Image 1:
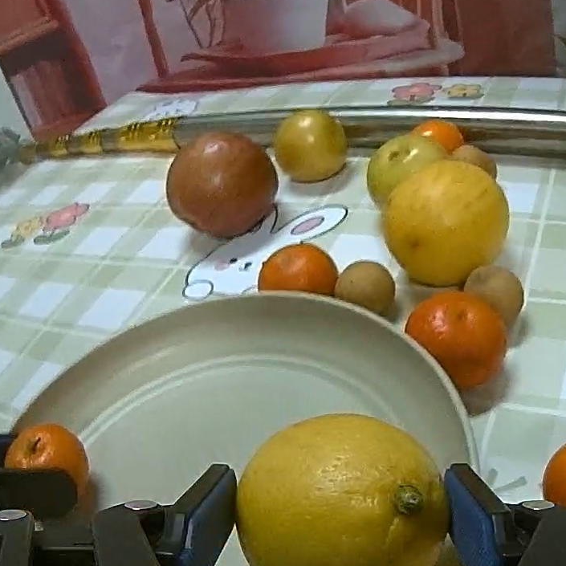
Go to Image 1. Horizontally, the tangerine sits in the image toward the right.
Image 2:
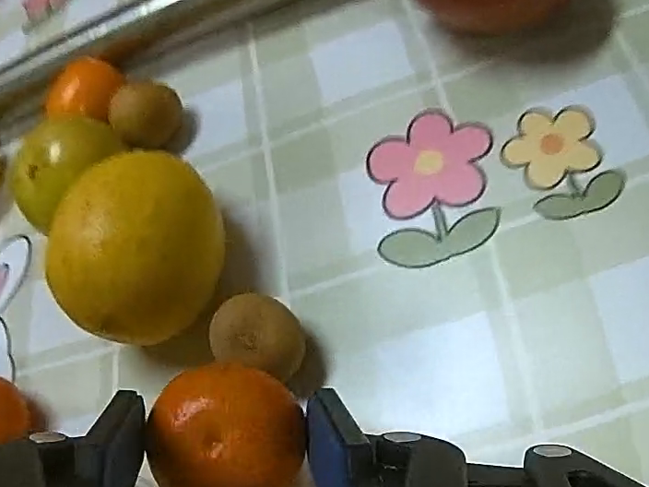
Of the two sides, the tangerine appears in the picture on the left.
